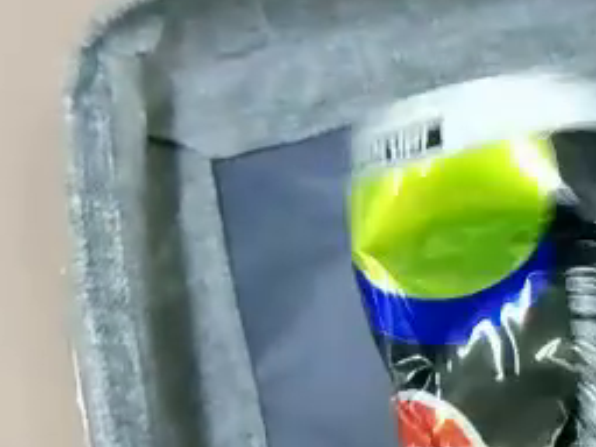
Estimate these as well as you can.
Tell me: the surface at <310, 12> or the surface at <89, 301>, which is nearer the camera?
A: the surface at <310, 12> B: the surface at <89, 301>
B

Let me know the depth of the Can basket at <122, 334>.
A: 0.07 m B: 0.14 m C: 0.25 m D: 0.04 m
C

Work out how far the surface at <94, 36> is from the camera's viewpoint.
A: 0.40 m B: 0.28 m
B

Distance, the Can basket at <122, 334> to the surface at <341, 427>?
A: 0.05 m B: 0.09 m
B

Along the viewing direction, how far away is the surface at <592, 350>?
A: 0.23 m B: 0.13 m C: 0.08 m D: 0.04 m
B

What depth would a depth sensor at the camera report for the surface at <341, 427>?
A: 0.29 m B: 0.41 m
A

